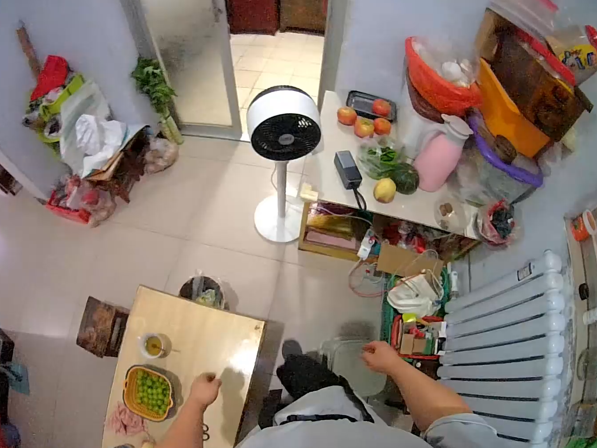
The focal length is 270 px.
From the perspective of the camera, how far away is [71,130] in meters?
1.09

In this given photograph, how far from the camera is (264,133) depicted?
80.9 centimetres

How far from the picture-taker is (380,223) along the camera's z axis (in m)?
1.23

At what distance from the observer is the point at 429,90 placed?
2.366ft

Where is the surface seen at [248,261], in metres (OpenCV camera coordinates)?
(-0.265, 0.199, 1.433)

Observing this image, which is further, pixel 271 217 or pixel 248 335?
pixel 271 217

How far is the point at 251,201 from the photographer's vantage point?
1.58 metres

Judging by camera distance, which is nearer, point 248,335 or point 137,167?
point 248,335

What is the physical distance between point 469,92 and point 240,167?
1342mm

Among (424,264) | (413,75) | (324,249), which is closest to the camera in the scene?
(413,75)

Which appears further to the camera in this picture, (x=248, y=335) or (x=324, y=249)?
(x=324, y=249)

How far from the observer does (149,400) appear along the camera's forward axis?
65.4cm

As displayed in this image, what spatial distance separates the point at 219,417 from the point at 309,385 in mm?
441

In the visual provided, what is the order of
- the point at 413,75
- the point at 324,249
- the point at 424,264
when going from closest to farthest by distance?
the point at 413,75, the point at 424,264, the point at 324,249

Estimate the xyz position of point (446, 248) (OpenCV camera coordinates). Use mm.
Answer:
(702, 106, 1151)

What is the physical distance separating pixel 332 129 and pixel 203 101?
101.0 centimetres

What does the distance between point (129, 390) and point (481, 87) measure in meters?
1.51

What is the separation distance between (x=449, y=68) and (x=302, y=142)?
1.831ft

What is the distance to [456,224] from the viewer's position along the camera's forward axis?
2.948 feet

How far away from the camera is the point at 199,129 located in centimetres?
175.9

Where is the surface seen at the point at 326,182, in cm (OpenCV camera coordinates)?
(9.6, -14.1, 91.3)

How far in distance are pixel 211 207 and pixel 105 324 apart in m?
0.91

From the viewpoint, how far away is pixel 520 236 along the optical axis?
2.739 feet
